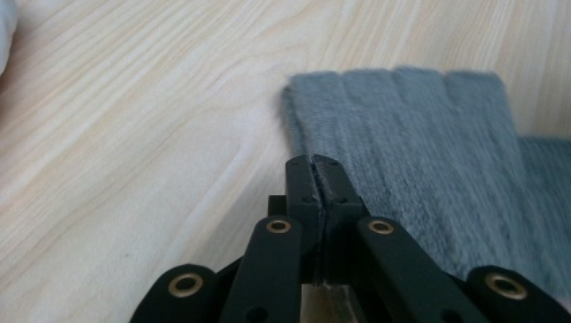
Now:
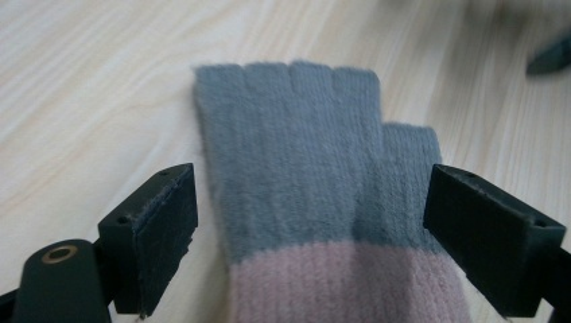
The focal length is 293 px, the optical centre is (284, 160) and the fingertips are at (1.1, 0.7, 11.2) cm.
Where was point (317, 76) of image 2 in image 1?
[426, 82]
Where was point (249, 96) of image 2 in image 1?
[354, 108]
